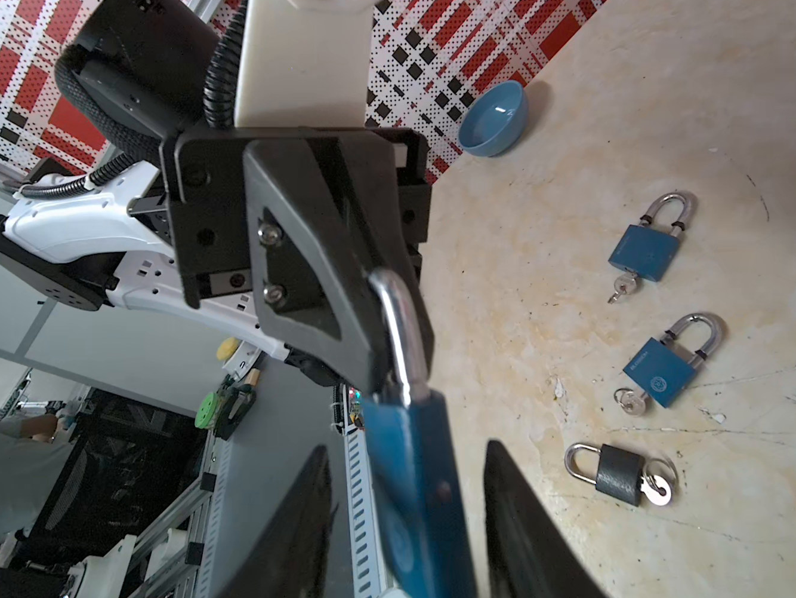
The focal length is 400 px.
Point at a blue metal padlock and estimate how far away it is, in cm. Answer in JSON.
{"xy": [657, 370], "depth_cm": 30.2}
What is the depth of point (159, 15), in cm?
17.6
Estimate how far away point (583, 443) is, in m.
0.329
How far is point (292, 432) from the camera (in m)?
0.653
